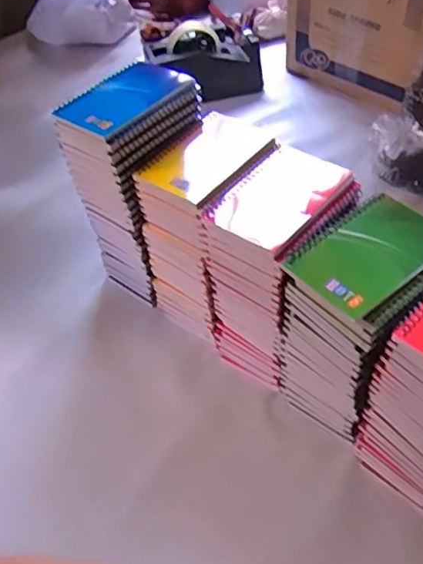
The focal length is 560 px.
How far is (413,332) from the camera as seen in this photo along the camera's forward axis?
0.404 metres

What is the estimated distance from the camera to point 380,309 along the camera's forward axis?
427 millimetres

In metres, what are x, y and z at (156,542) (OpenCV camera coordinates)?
(-0.056, 0.261, 0.562)

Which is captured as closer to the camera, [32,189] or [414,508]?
[414,508]

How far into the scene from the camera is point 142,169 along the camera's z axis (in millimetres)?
552

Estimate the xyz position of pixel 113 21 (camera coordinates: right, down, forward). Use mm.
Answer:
(-192, -512, 1113)

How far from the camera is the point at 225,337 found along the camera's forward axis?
63.9 centimetres

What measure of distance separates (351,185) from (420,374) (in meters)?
0.192

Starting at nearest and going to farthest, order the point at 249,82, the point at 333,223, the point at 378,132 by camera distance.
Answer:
1. the point at 333,223
2. the point at 378,132
3. the point at 249,82

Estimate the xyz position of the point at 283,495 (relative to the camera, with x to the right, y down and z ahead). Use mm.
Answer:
(75, 222, 578)

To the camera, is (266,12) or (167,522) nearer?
(167,522)

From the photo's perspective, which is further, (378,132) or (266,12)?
(266,12)

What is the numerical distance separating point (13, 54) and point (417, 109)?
0.764 metres

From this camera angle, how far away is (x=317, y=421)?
591 mm

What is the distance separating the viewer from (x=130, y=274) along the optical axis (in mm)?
693

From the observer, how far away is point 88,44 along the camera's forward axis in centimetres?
111.4

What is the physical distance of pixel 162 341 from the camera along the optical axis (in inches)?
27.08

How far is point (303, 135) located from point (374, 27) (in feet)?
0.627

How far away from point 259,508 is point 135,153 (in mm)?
383

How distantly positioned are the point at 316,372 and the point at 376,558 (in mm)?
184

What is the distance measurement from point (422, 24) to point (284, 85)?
0.277m

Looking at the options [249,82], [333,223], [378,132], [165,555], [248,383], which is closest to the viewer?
[333,223]

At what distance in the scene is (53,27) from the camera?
3.507 ft
